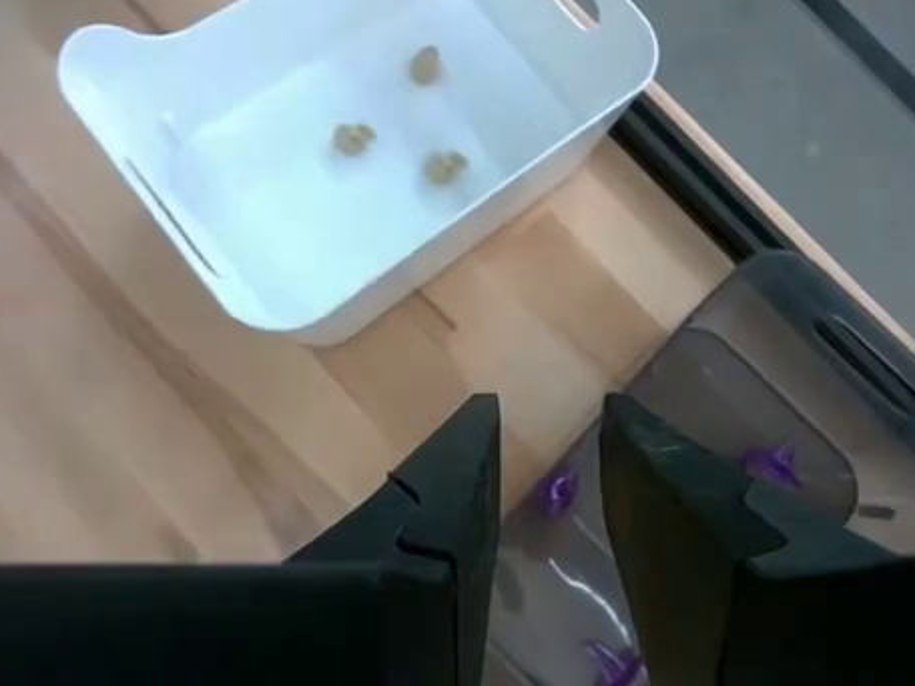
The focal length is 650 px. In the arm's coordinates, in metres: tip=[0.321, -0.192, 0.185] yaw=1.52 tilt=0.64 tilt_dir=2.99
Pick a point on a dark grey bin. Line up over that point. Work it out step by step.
Dark grey bin: pixel (807, 426)
Where the gripper would land: (496, 477)
Gap right in the image ≈ 0.149 m
Gap up in the image ≈ 0.025 m
Image right, in the arm's axes = (cos(yaw), sin(yaw)) = (cos(1.52), sin(1.52)) = (0.051, 0.999)
Image up, in the arm's axes = (-sin(yaw), cos(yaw)) = (-0.999, 0.051)
Move = gap right * image right + gap up * image up = 0.149 * (0.051, 0.999) + 0.025 * (-0.999, 0.051) = (-0.017, 0.150) m
New position = tip + move = (0.321, -0.192) + (-0.017, 0.150) = (0.304, -0.042) m
Length of the move = sqrt((-0.017)^2 + 0.150^2) = 0.151 m
Lined up to begin with (within 0.02 m)? 0.151 >= 0.02, so no
